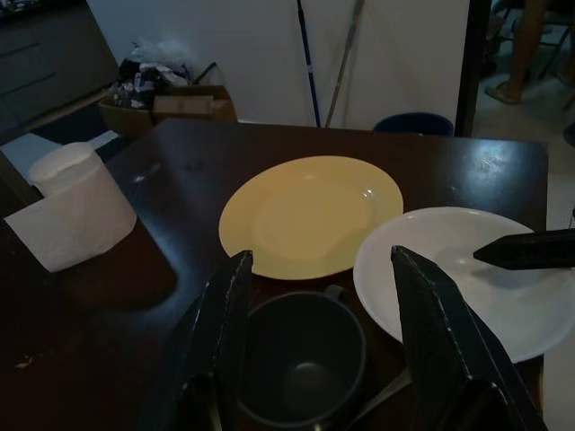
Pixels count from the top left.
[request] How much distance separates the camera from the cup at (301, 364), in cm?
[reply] around 29.1 centimetres
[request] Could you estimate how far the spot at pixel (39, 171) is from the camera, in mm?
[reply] around 421 millimetres
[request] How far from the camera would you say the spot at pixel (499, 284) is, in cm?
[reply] around 30.4 centimetres
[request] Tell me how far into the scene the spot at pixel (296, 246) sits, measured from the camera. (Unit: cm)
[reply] around 40.2 centimetres
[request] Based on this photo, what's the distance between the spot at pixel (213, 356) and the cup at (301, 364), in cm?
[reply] around 24.4 centimetres
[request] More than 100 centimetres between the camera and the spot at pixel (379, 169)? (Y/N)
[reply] N
